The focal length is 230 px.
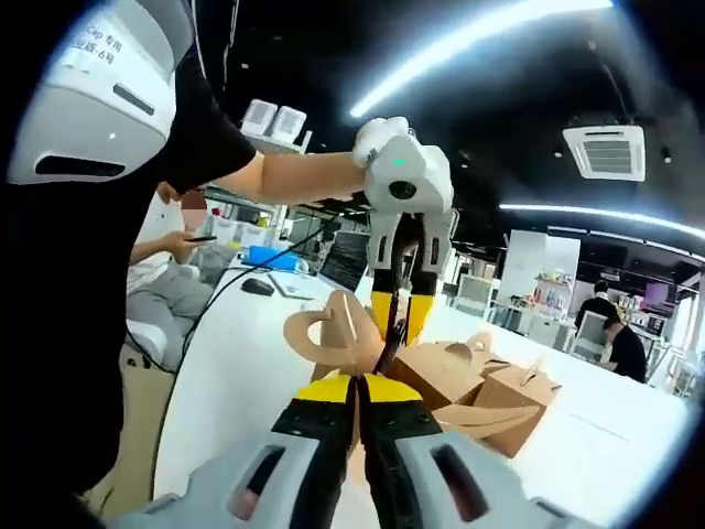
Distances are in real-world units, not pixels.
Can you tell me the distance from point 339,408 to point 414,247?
0.598 feet

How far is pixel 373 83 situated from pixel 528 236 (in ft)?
14.11

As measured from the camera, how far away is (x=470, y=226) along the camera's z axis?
4.94 m

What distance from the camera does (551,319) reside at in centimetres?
215.1

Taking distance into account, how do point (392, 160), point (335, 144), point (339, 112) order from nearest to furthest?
1. point (392, 160)
2. point (339, 112)
3. point (335, 144)

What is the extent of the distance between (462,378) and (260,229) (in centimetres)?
228.6

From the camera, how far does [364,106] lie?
87.19 inches

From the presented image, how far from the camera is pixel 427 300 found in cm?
19.5

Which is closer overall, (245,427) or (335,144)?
(245,427)

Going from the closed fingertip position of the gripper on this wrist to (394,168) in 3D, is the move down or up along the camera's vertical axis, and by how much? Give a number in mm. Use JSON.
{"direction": "up", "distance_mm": 130}

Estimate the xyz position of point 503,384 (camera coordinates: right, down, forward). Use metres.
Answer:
(0.175, 0.140, 0.210)

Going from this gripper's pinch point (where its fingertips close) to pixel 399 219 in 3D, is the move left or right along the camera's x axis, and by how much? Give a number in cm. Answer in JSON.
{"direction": "right", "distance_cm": 3.0}

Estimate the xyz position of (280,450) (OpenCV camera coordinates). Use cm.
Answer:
(-2.1, 5.1, 4.7)

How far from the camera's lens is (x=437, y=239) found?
20.5cm

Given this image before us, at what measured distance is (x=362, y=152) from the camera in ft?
0.60

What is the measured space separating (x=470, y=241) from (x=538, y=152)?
10.276ft

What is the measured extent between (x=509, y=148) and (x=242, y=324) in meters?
3.18

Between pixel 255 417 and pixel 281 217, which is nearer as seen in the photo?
pixel 255 417

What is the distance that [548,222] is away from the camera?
11.524 feet

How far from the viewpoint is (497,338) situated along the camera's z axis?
742 mm

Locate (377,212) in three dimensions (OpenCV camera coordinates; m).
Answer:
(0.020, -0.055, 0.231)

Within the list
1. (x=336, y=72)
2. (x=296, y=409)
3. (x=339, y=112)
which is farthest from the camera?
(x=339, y=112)

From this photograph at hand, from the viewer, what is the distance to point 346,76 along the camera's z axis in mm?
1910

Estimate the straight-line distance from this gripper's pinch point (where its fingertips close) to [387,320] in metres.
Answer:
0.08

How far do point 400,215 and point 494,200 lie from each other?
14.557ft

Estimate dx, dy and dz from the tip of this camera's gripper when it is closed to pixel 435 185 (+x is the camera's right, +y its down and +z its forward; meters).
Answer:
(0.050, -0.118, 0.039)

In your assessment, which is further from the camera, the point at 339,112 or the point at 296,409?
the point at 339,112
